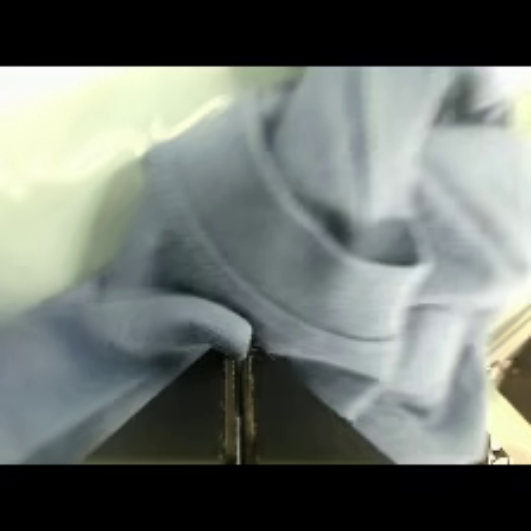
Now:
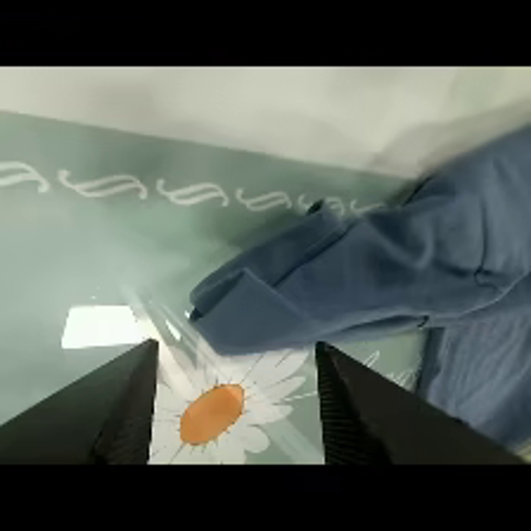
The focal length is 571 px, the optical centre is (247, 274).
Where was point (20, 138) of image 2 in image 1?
out of view
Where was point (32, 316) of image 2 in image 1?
out of view
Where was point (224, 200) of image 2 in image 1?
out of view
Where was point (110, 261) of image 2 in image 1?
out of view
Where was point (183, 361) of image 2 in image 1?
out of view
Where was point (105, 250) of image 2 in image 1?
out of view
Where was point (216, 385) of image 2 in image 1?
out of view
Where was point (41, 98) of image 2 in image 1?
out of view
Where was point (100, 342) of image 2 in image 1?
out of view
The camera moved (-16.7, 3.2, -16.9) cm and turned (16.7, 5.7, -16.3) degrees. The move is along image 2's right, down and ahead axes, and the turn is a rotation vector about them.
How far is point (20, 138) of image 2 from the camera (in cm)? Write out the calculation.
Same point in image 1: out of view, so can't triangulate
Estimated depth: about 16.9 cm
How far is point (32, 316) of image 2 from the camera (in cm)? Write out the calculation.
Same point in image 1: out of view, so can't triangulate
Estimated depth: about 19.9 cm
